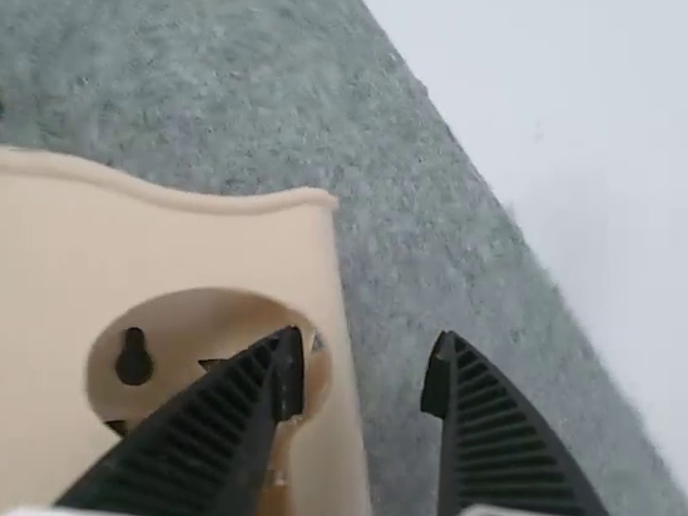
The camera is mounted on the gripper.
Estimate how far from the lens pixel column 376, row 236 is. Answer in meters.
0.244 m or so.
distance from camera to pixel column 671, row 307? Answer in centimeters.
The camera is 26.2 cm from pixel column 671, row 307.
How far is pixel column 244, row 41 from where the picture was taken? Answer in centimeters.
It's about 24.1 cm away.
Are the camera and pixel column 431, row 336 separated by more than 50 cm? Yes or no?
no
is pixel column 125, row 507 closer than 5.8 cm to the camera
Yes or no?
no
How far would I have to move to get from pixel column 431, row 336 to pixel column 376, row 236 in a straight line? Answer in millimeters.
About 49 mm apart.
